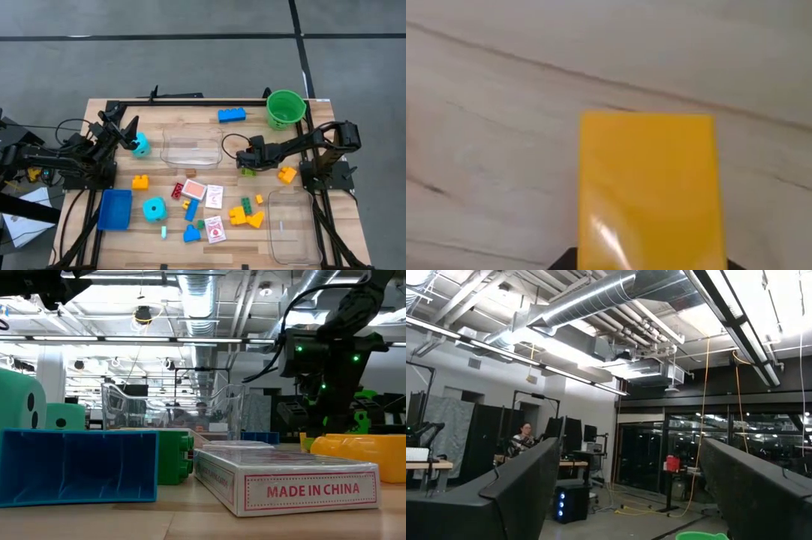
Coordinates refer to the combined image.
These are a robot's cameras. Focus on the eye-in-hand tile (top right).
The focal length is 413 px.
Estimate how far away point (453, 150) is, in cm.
12.0
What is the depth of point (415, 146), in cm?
11.9
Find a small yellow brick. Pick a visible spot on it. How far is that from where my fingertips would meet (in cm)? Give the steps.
Where the fingertips would meet: pixel (646, 265), depth ~ 10.9 cm
Small yellow brick: pixel (652, 207), depth ~ 9.1 cm
Forward = object depth - fingertip depth = 9.1 - 10.9 = -1.8 cm
Right of the fingertips ~ 0.0 cm
Down from the fingertips ~ -1.6 cm
Total distance = sqrt(forward**2 + right**2 + down**2) = sqrt((-1.8)**2 + 0.0**2 + (-1.6)**2) = 2.4 cm
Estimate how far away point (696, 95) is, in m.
0.14
